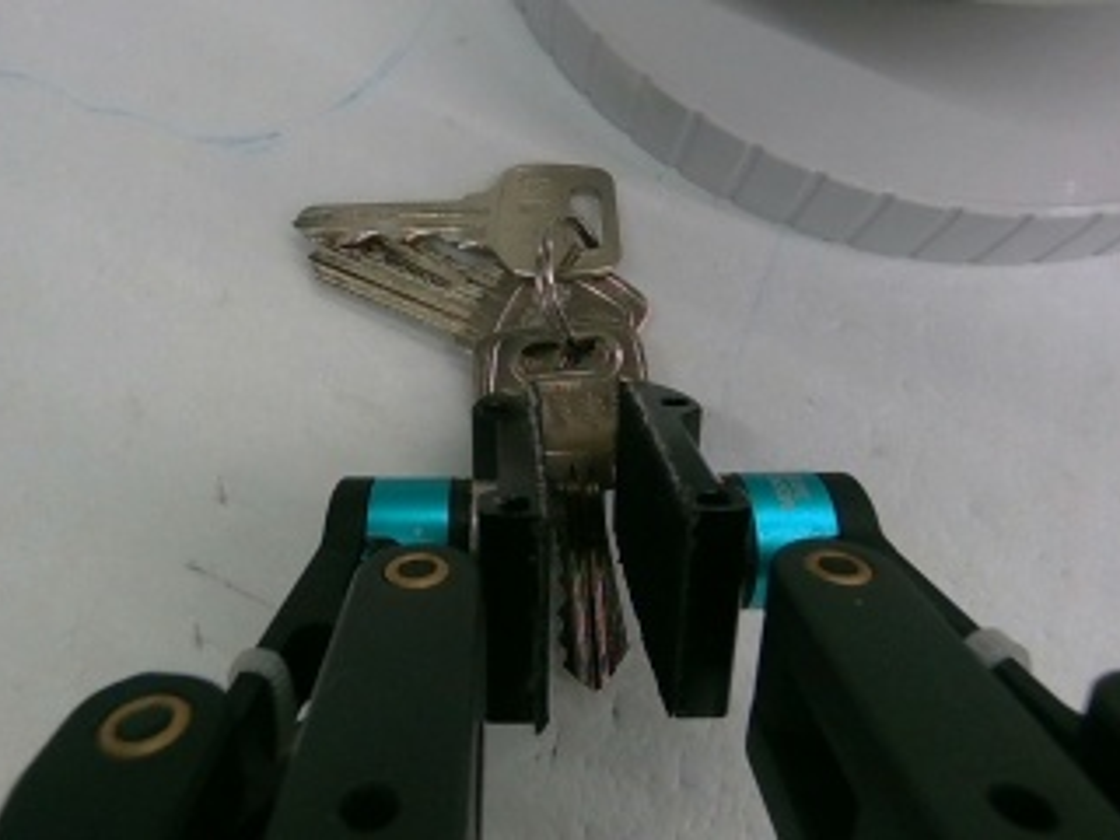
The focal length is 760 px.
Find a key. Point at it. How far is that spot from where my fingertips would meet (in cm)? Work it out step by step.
Where the fingertips would meet: pixel (560, 463), depth ~ 11.2 cm
Key: pixel (498, 218), depth ~ 12.2 cm
Forward = object depth - fingertip depth = 12.2 - 11.2 = 1.0 cm
Right of the fingertips ~ -0.9 cm
Down from the fingertips ~ -3.9 cm
Distance = sqrt(forward**2 + right**2 + down**2) = sqrt(1.0**2 + (-0.9)**2 + (-3.9)**2) = 4.1 cm
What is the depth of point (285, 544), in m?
0.115
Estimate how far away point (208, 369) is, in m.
0.121
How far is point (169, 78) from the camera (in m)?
0.133
